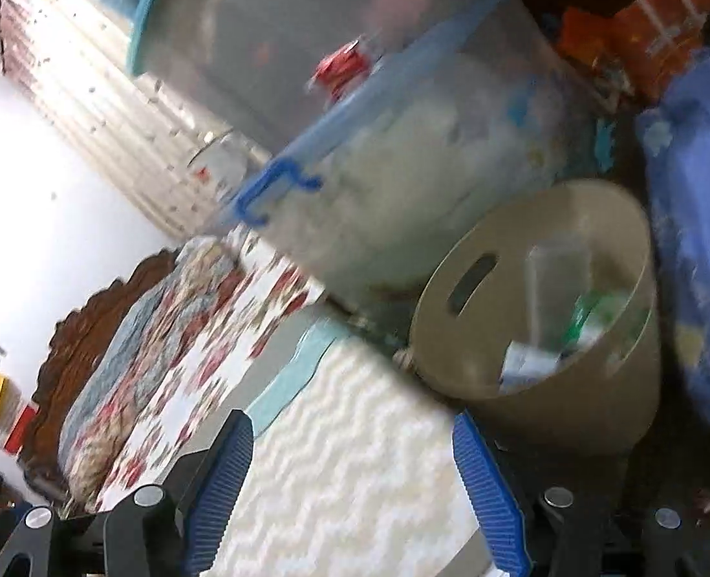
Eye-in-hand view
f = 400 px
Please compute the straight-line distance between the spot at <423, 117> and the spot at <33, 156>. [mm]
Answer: 2890
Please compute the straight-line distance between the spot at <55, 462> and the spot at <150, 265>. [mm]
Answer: 1411
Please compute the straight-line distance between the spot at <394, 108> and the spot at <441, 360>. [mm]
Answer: 224
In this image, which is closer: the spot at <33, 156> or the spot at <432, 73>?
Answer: spot at <432, 73>
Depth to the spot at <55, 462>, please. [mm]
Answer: 1719
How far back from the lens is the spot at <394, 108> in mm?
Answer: 328
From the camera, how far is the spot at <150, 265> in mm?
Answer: 2366
